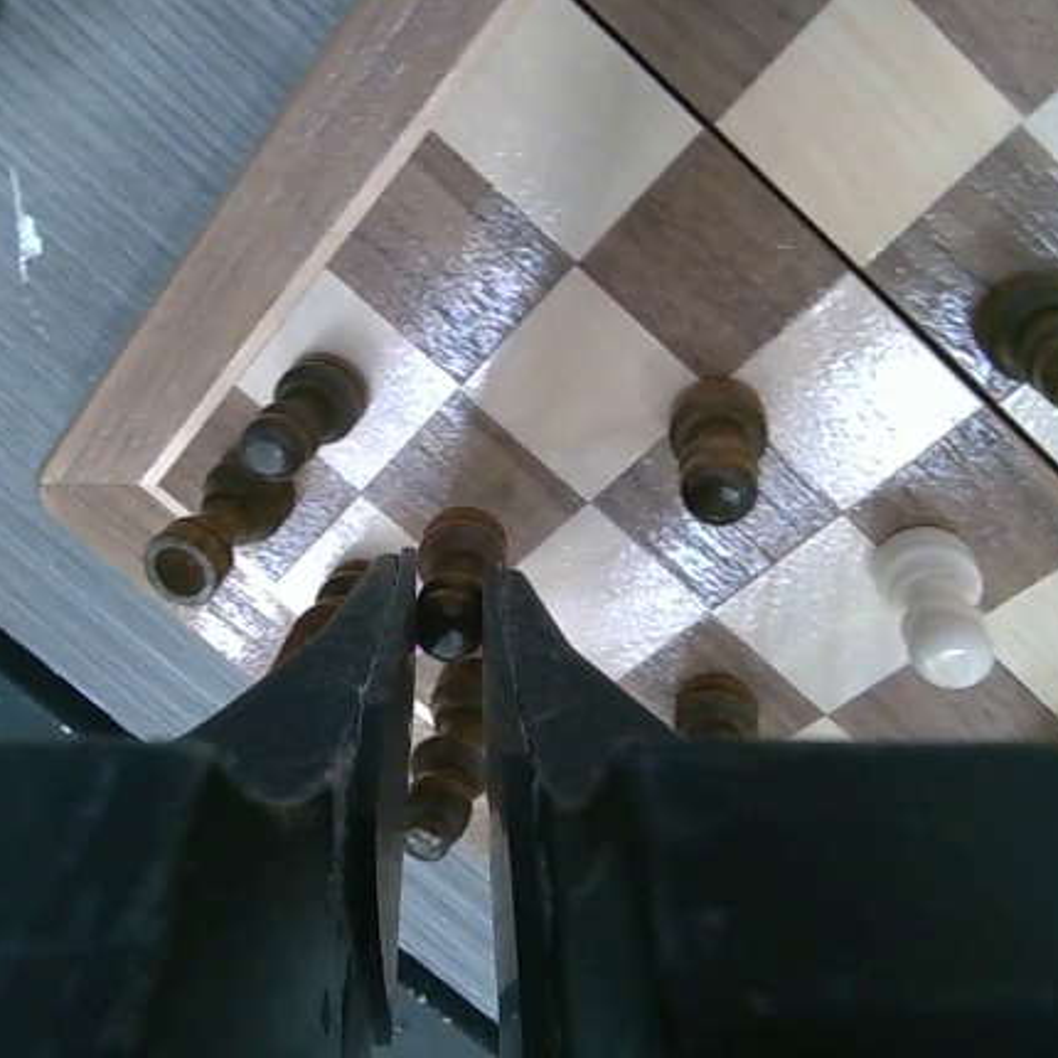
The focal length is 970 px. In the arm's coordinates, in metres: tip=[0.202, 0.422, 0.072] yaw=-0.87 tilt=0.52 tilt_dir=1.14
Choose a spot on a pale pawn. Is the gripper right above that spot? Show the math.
Pale pawn: pixel (923, 567)
Going straight down, the gripper lands at: (473, 533)
Gap right in the picture ≈ 0.072 m
Gap up in the picture ≈ 0.002 m
Picture right, in the arm's axes = (cos(yaw), sin(yaw)) = (cos(-0.87), sin(-0.87)) = (0.645, -0.764)
Picture up, in the arm's axes = (-sin(yaw), cos(yaw)) = (0.764, 0.645)
Move = gap right · picture right + gap up · picture up = 0.072 · (0.645, -0.764) + 0.002 · (0.764, 0.645) = (0.048, -0.054) m
New position = tip + move = (0.202, 0.422) + (0.048, -0.054) = (0.250, 0.368) m
Distance to move = √(0.048² + (-0.054)²) = 0.072 m
Lined up (within 0.02 m)? 0.072 ≥ 0.02, so no
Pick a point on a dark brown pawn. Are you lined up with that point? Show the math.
Dark brown pawn: pixel (1044, 333)
Going straight down, the gripper lands at: (473, 533)
Gap right in the picture ≈ 0.077 m
Gap up in the picture ≈ 0.043 m
Picture right, in the arm's axes = (cos(yaw), sin(yaw)) = (cos(-0.87), sin(-0.87)) = (0.645, -0.764)
Picture up, in the arm's axes = (-sin(yaw), cos(yaw)) = (0.764, 0.645)
Move = gap right · picture right + gap up · picture up = 0.077 · (0.645, -0.764) + 0.043 · (0.764, 0.645) = (0.083, -0.031) m
New position = tip + move = (0.202, 0.422) + (0.083, -0.031) = (0.285, 0.391) m
Distance to move = √(0.083² + (-0.031)²) = 0.089 m
Lined up (within 0.02 m)? 0.089 ≥ 0.02, so no
